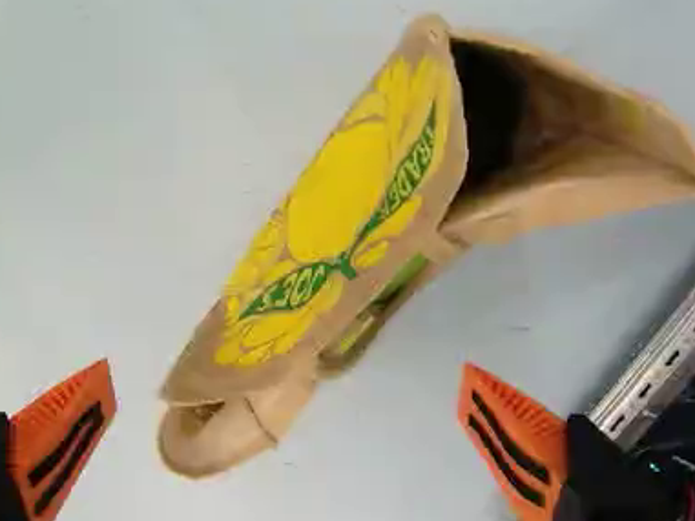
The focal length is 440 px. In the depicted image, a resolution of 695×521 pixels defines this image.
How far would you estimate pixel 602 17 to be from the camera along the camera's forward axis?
0.561m

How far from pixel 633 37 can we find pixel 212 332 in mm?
597

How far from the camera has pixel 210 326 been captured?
49.8 cm

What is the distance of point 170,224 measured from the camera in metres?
0.624

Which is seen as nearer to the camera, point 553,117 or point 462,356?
point 553,117

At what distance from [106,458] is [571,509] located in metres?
0.841

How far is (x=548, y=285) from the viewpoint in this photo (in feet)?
2.093

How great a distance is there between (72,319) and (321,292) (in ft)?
1.653

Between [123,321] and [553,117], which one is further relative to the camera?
[123,321]

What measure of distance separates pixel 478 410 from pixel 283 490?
70.5 centimetres

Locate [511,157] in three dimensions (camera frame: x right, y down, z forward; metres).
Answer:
(0.189, -0.120, 0.554)

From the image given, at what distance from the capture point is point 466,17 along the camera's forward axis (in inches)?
22.11

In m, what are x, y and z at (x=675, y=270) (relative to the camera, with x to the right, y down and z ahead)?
(0.423, 0.015, 0.631)

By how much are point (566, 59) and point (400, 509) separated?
69.3 centimetres

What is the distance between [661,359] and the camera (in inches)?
23.29

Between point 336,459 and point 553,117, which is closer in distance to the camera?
point 553,117

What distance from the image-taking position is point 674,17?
561 millimetres

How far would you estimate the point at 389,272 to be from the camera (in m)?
0.330

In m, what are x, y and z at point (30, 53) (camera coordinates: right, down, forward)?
(-0.448, -0.295, 0.570)

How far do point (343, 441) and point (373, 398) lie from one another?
0.307 feet

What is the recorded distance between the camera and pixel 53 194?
0.614 m

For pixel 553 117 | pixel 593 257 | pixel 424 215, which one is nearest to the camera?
pixel 424 215

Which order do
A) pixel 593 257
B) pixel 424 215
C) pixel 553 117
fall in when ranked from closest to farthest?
1. pixel 424 215
2. pixel 553 117
3. pixel 593 257
